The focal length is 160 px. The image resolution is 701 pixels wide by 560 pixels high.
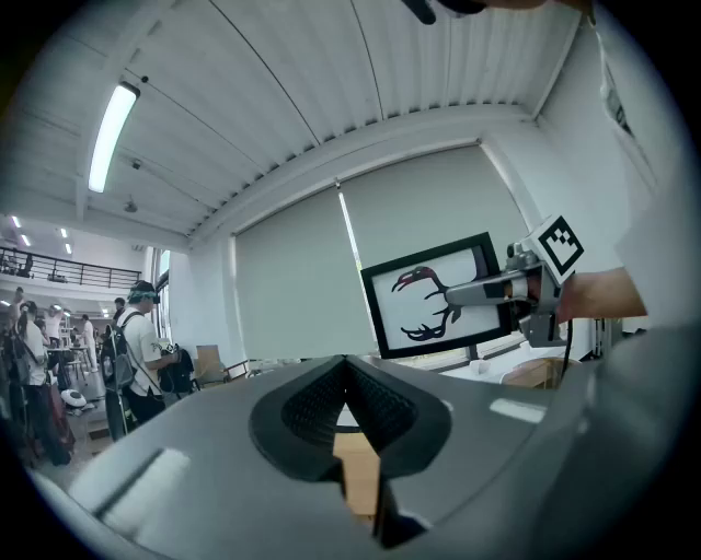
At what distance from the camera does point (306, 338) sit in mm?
1674

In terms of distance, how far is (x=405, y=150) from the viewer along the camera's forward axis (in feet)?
4.62

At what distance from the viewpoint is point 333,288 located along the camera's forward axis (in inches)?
64.33

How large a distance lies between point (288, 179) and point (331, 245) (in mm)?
958

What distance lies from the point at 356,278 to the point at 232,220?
6.441 feet

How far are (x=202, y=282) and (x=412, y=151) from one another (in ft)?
11.00

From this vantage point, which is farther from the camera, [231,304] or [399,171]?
[231,304]

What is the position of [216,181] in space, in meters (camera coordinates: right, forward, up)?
(-1.587, 1.523, 1.179)

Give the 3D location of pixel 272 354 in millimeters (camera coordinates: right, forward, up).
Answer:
(-905, 1794, -939)

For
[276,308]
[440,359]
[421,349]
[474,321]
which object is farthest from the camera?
[276,308]

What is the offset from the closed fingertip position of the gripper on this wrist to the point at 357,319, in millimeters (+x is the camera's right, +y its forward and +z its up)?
(92, 1418, -348)

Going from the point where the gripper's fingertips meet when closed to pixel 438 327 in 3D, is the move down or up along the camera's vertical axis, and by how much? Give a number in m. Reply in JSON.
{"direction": "down", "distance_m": 0.027}

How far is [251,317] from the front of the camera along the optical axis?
76.63 inches

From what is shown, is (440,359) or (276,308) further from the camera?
(276,308)

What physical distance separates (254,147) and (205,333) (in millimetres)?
2590

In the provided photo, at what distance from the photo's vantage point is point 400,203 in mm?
1522

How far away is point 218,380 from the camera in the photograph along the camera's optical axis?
1.71 m

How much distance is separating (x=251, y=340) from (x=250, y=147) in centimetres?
228.6

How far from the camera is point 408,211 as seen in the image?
1.49 meters

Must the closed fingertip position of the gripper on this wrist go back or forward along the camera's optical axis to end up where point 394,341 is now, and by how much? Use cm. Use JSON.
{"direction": "forward", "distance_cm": 15.7}

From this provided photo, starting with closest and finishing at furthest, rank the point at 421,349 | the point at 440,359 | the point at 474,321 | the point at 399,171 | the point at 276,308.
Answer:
the point at 474,321 → the point at 421,349 → the point at 440,359 → the point at 399,171 → the point at 276,308

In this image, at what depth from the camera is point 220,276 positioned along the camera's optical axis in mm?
1949

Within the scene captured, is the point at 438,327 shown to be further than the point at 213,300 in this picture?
No

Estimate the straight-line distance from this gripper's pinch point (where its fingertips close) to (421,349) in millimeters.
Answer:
195

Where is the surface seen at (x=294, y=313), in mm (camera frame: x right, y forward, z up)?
(-582, 1747, -395)

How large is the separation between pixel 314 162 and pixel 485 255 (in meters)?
1.92

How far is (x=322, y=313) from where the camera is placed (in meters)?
1.64
